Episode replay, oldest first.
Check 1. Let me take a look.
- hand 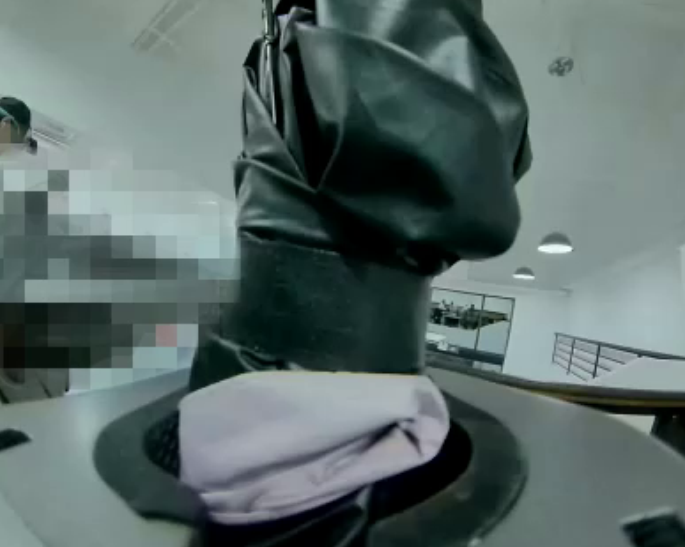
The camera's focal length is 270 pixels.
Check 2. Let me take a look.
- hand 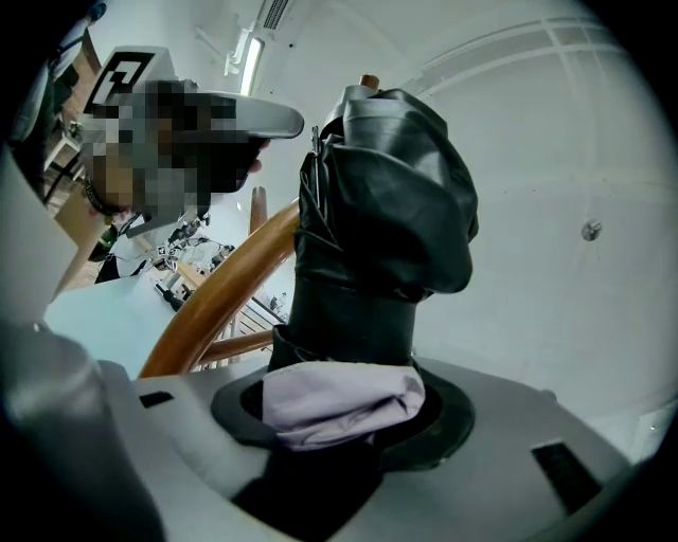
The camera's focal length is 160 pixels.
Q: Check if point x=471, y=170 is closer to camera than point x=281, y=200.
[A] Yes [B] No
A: [A]
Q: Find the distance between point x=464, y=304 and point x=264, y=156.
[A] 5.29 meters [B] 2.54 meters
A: [A]
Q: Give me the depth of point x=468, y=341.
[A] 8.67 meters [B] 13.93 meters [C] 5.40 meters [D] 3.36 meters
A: [D]
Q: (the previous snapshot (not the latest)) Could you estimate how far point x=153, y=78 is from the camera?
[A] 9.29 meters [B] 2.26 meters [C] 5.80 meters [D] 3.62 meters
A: [B]
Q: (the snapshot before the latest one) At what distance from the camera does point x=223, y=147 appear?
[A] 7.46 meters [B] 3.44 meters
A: [B]
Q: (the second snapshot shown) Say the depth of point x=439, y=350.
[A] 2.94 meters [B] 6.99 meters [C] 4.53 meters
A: [C]
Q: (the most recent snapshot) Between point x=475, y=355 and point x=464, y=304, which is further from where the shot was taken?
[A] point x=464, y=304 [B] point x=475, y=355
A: [B]
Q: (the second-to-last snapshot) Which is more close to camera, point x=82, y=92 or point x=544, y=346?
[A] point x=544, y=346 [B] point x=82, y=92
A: [B]
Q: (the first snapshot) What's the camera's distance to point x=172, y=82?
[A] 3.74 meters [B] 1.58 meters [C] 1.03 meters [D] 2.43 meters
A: [D]
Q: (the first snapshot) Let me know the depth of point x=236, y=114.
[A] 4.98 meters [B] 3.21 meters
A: [B]
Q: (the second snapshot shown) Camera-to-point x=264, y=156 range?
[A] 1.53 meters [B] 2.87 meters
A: [B]
